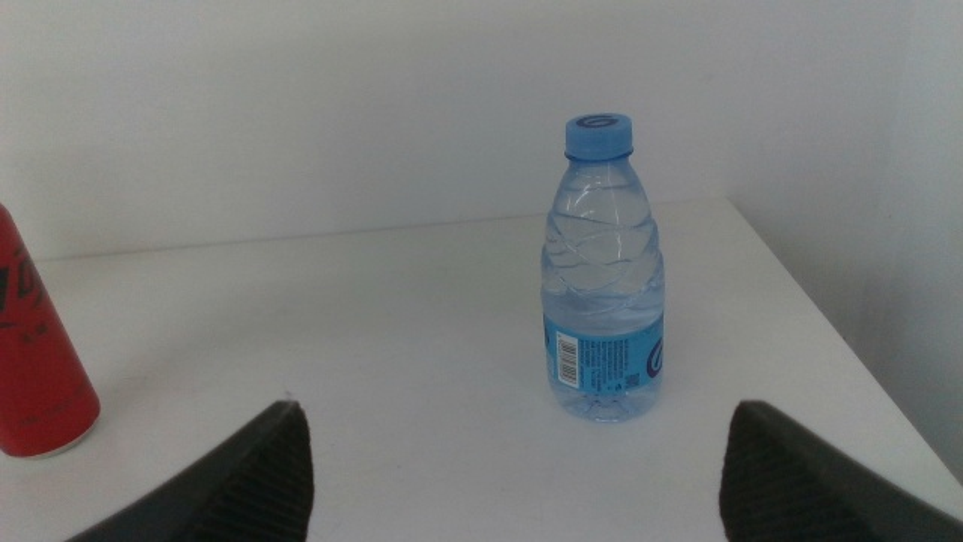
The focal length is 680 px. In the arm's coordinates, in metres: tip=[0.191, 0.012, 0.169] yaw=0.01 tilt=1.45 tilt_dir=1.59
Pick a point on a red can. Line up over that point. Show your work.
Red can: at (48, 398)
Where the gripper would land: below the image
Offset right in the image ≈ -0.267 m
Offset up in the image ≈ 0.225 m
Image right, in the arm's axes = (cos(yaw), sin(yaw)) = (cos(0.01), sin(0.01)) = (1.000, 0.010)
Image up, in the arm's axes = (-sin(yaw), cos(yaw)) = (-0.010, 1.000)
Move = offset right × image right + offset up × image up = -0.267 × (1.000, 0.010) + 0.225 × (-0.010, 1.000) = (-0.269, 0.222) m
Goal = tip + move = (0.191, 0.012) + (-0.269, 0.222) = (-0.078, 0.234) m
Length of the move = √((-0.269)² + 0.222²) = 0.349 m
Lined up already (within 0.02 m)? 0.349 ≥ 0.02, so no
